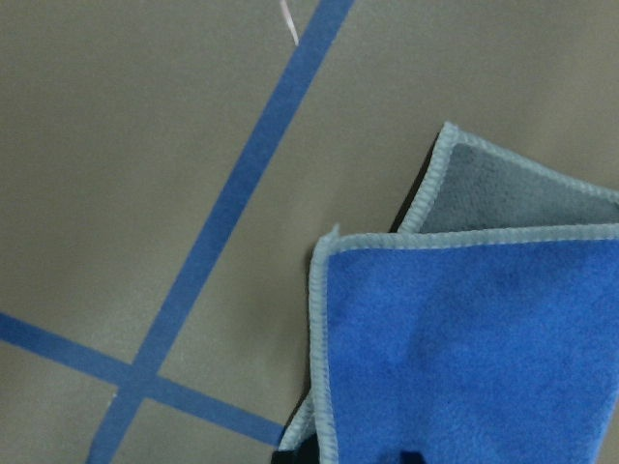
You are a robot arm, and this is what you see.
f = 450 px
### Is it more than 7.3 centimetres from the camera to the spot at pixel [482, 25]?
Yes.

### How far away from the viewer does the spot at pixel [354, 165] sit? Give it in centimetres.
16.6 centimetres.

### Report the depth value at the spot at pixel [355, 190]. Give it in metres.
0.168 metres.

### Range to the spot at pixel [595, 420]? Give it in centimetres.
18.5 centimetres.

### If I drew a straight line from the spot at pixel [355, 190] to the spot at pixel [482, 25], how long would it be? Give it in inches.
2.9 inches.

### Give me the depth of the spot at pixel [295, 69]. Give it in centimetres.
15.6 centimetres.

